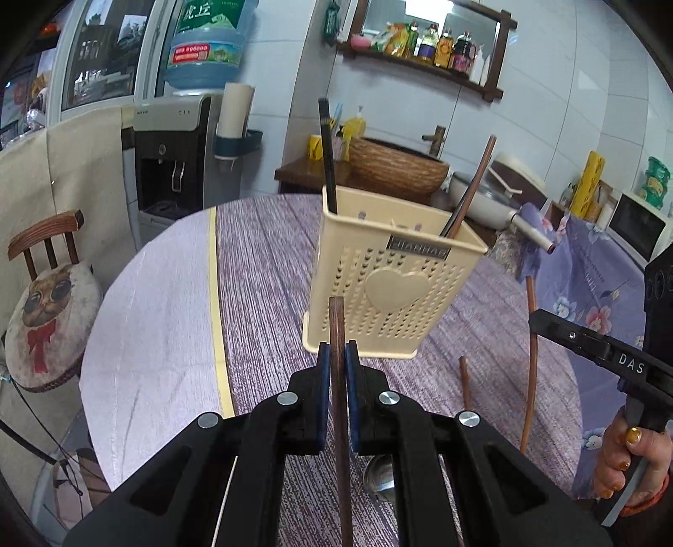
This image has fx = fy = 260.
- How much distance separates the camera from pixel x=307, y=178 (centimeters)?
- 78.4 centimeters
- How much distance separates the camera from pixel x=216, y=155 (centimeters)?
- 63.0 centimeters
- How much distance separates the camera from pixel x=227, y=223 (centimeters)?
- 42.8 centimeters
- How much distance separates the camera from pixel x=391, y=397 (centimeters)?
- 7.8 centimeters
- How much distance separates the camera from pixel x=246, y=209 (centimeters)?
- 48.6 centimeters
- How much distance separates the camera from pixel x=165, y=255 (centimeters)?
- 32.1 centimeters
